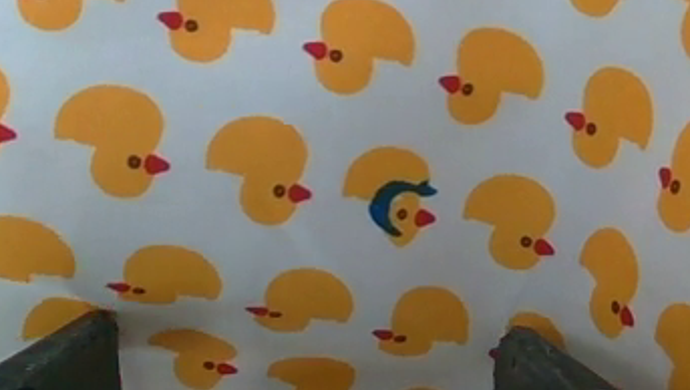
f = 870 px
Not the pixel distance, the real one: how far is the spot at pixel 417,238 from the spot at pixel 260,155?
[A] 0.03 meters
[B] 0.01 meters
A
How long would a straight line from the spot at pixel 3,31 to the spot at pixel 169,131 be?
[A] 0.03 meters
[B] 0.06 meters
A
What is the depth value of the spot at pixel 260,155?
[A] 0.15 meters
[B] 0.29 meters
A
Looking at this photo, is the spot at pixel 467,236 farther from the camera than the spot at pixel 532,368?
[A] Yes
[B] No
A
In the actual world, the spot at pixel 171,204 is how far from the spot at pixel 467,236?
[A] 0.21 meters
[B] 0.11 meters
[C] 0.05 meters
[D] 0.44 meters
C
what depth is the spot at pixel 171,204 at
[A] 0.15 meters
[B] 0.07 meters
A
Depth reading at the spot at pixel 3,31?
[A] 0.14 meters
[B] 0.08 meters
A
